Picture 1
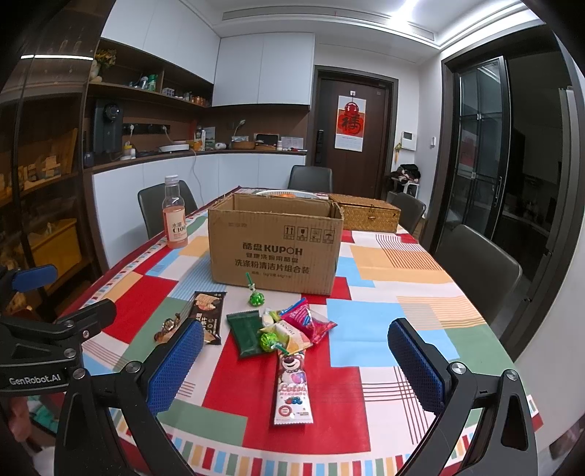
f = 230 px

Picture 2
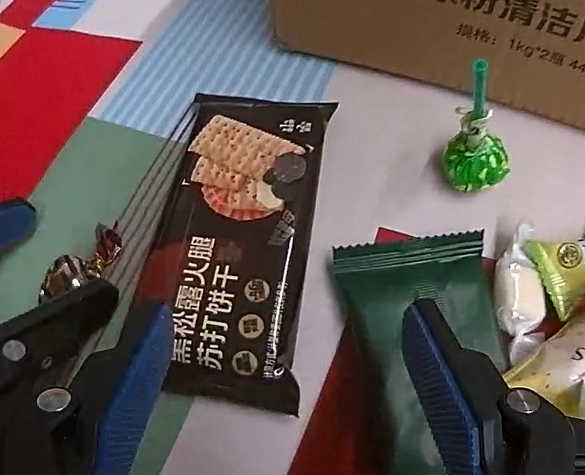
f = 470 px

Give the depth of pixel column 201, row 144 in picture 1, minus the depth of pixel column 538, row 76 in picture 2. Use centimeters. 162 centimetres
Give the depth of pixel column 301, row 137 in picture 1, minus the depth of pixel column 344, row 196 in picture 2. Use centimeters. 207 centimetres
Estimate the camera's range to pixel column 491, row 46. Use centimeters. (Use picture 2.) 16 centimetres
